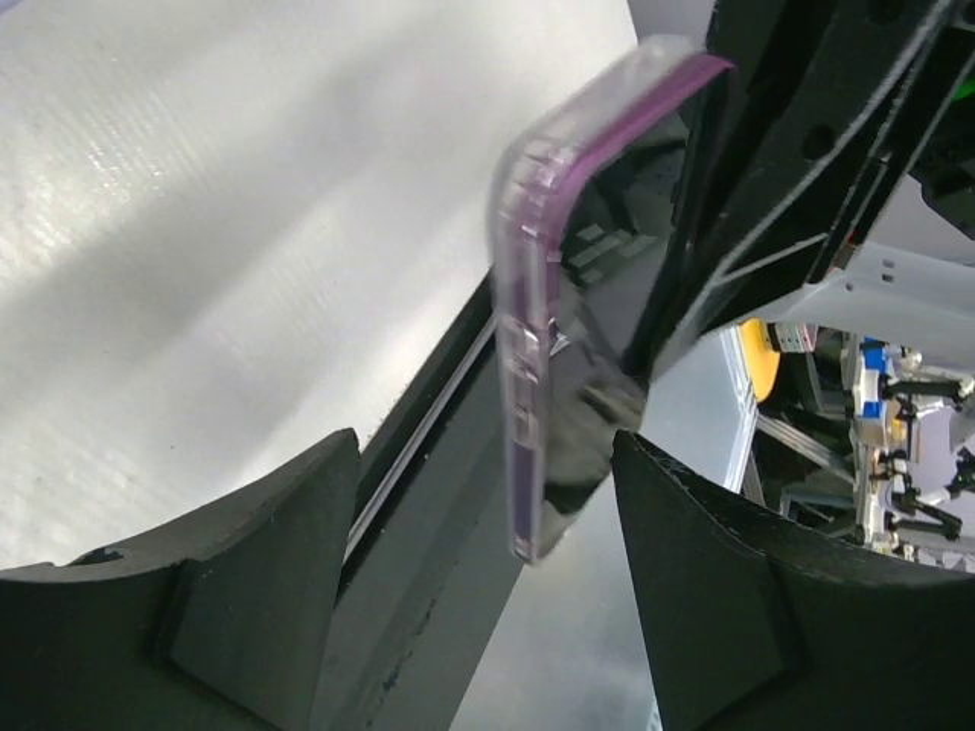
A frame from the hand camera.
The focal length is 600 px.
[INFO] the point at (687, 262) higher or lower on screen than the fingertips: Higher.
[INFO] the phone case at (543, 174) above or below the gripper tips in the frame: Above.
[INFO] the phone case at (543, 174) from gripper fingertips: 7.2 centimeters.
